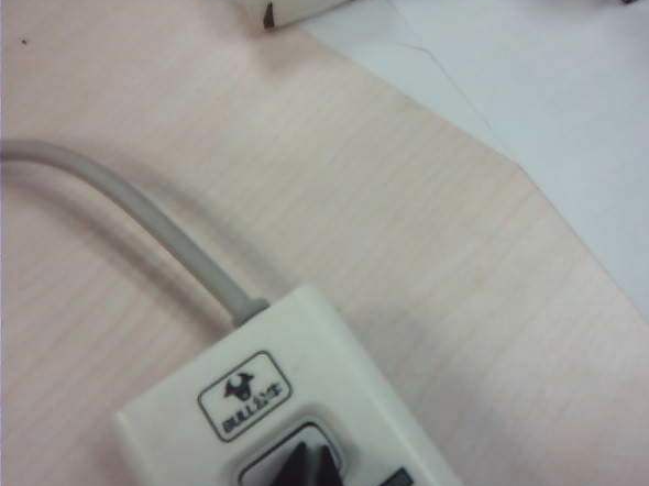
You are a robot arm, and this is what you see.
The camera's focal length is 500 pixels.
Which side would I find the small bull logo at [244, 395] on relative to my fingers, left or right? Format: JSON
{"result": "left"}
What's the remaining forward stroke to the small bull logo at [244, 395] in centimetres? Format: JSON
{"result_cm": 1.7}
